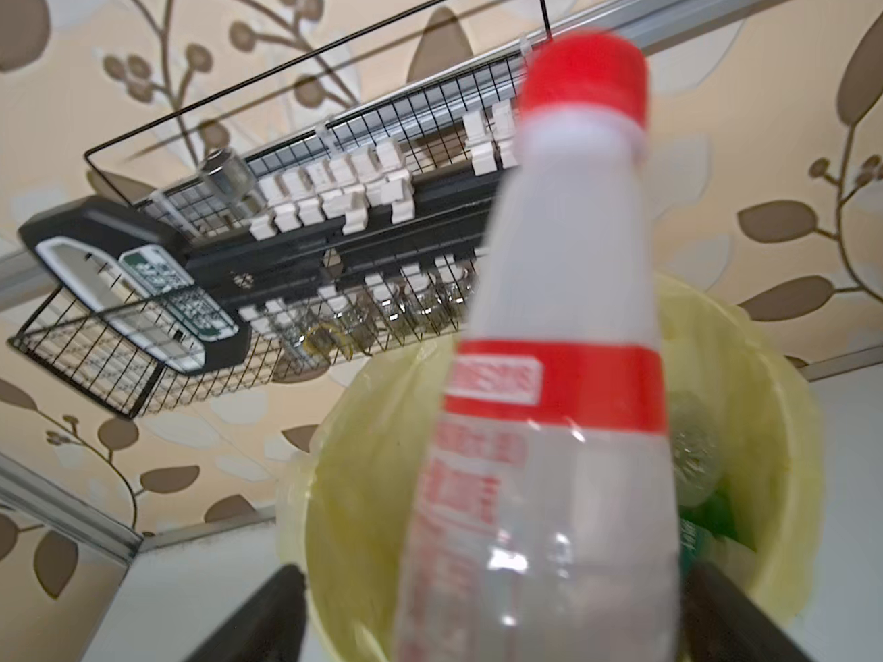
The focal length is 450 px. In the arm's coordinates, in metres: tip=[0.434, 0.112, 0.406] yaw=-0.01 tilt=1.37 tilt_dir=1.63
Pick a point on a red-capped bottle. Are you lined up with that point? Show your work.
Red-capped bottle: pixel (545, 352)
Where the gripper would land if lowered straight down: below the image
Error right in the image ≈ 0.022 m
Error up in the image ≈ 0.035 m
Image right, in the arm's axes = (cos(yaw), sin(yaw)) = (cos(-0.01), sin(-0.01)) = (1.000, -0.010)
Image up, in the arm's axes = (-sin(yaw), cos(yaw)) = (0.010, 1.000)
Move = error right × image right + error up × image up = 0.022 × (1.000, -0.010) + 0.035 × (0.010, 1.000) = (0.022, 0.035) m
New position = tip + move = (0.434, 0.112) + (0.022, 0.035) = (0.456, 0.147) m
Length of the move = √(0.022² + 0.035²) = 0.041 m
Lined up (within 0.02 m)? 0.041 ≥ 0.02, so no
